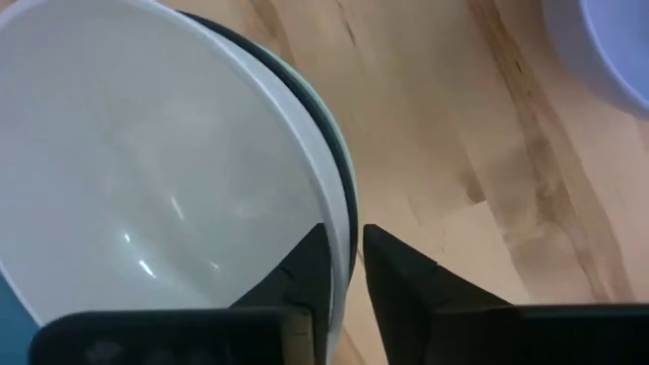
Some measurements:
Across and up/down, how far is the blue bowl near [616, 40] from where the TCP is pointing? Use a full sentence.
Along its own axes, the gripper should go toward the blue bowl near [616, 40] by 141 mm right and 65 mm up.
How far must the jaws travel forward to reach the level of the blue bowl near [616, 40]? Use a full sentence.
The gripper's remaining advance to be level with the blue bowl near [616, 40] is 90 mm.
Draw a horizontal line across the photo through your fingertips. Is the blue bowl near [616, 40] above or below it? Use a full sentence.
The blue bowl near [616, 40] appears above the fingertips in the photo.
